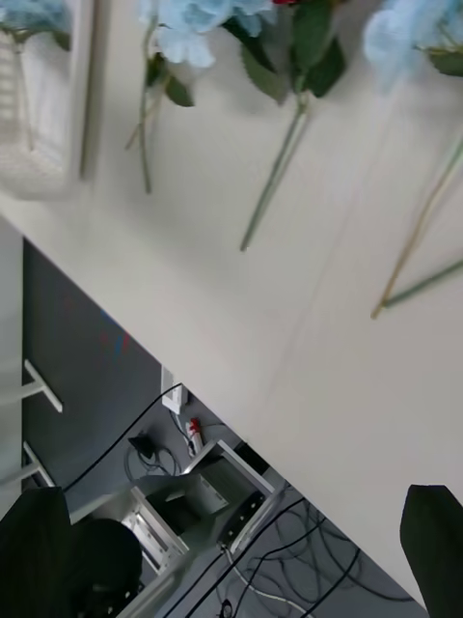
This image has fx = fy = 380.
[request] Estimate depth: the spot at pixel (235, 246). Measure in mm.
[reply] About 479 mm from the camera.
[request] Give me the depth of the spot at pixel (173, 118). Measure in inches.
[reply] Roughly 19.6 in.
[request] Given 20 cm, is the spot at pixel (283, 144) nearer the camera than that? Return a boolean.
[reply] False
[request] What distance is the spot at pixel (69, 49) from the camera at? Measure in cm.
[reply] The spot at pixel (69, 49) sits about 59.3 cm away.
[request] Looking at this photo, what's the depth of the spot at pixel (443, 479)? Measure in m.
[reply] Roughly 0.375 m from the viewpoint.
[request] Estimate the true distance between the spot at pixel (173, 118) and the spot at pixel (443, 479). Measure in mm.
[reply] They're about 525 mm apart.
